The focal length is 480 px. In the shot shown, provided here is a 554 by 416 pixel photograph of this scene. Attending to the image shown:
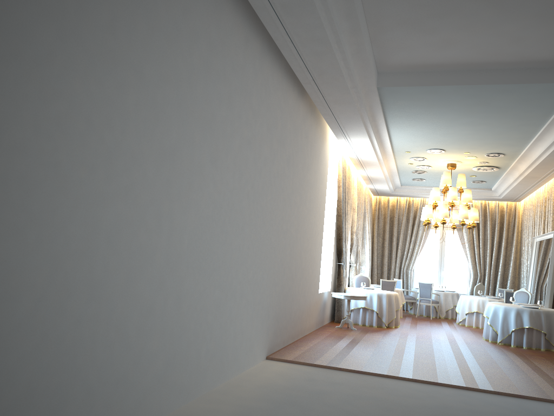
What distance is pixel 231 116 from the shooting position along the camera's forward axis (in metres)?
5.28

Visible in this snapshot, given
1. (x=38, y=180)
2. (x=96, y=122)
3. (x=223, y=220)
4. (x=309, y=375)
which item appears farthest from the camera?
(x=309, y=375)

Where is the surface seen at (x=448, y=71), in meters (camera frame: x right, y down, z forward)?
(2.68, -2.13, 7.51)

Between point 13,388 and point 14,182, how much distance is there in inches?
44.1

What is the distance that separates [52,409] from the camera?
2.91 m

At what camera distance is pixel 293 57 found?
20.7 ft

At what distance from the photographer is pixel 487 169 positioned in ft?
42.6

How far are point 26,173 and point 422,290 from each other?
13842mm

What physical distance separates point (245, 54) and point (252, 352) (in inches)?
149

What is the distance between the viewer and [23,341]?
2.67 metres

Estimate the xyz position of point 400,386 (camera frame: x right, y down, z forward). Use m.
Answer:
(1.55, 2.24, 6.03)

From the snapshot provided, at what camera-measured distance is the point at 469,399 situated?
224 inches

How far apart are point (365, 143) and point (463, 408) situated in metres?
6.25

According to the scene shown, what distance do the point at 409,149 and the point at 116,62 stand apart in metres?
9.34

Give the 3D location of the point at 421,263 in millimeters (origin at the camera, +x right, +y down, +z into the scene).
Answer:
(7145, 2738, 23686)

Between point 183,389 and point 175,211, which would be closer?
point 175,211

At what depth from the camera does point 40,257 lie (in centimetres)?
275

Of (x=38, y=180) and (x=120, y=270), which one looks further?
(x=120, y=270)

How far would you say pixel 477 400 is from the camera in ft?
18.7

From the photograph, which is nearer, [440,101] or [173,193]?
[173,193]

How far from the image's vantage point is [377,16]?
607 cm

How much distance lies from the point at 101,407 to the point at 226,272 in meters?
2.24

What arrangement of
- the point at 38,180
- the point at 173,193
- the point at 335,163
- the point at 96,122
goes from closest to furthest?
the point at 38,180 → the point at 96,122 → the point at 173,193 → the point at 335,163
